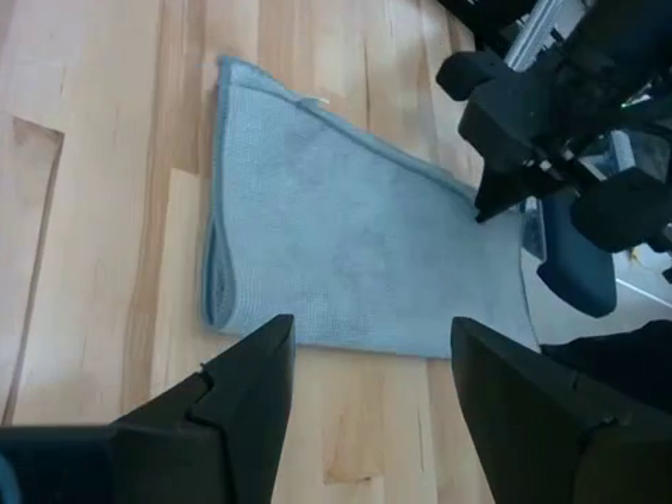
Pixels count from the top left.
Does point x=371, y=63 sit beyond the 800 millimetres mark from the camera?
No
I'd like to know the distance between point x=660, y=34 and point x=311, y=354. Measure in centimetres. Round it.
25 centimetres
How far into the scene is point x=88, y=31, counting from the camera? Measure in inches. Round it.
8 inches
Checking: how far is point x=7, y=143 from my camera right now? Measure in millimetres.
161 millimetres
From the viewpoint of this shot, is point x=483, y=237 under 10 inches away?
No
